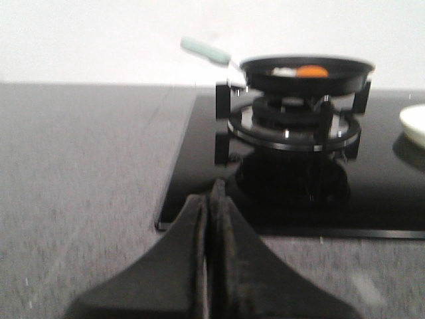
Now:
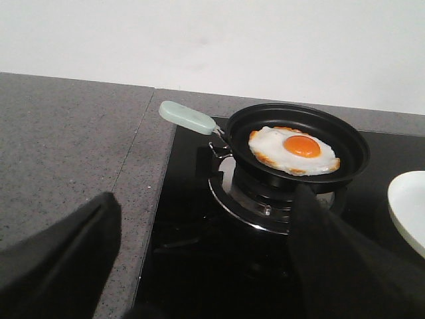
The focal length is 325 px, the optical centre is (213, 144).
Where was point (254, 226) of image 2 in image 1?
[274, 146]
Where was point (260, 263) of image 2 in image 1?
[284, 165]
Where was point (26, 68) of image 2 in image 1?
[58, 75]
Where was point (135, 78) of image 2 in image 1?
[154, 77]
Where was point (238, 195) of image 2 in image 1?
[257, 129]
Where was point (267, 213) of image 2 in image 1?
[286, 135]
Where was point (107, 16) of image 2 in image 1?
[130, 21]
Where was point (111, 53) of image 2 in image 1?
[133, 55]
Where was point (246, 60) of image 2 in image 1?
[253, 50]
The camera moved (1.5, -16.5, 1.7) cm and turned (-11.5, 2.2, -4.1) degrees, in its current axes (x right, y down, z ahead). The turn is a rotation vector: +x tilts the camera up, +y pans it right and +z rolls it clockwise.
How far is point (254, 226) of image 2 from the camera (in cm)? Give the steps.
Same point in image 1: (274, 146)
Lens distortion: small
With the camera's turn undone = (274, 146) rotated by (11.5, -2.2, 4.1) degrees = (264, 84)
Parallax in y = 84 - 226 = -142 px
Pixels from centre = 84 - 144 = -60 px
Depth = (focal length × move down - pixels from centre × move ahead) / parallax = (325 × (-16.5) - (-60) × 1.7) / (-142) = (-5362.5 - (-102)) / (-142) = -5260.5 / (-142) = 37.0 cm
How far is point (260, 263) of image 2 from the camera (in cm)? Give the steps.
Same point in image 1: (284, 165)
Lens distortion: small
With the camera's turn undone = (284, 165) rotated by (11.5, -2.2, 4.1) degrees = (272, 104)
Parallax in y = 104 - 263 = -159 px
Pixels from centre = 104 - 144 = -40 px
Depth = (focal length × move down - pixels from centre × move ahead) / parallax = (325 × (-16.5) - (-40) × 1.7) / (-159) = (-5362.5 - (-68)) / (-159) = -5294.5 / (-159) = 33.3 cm
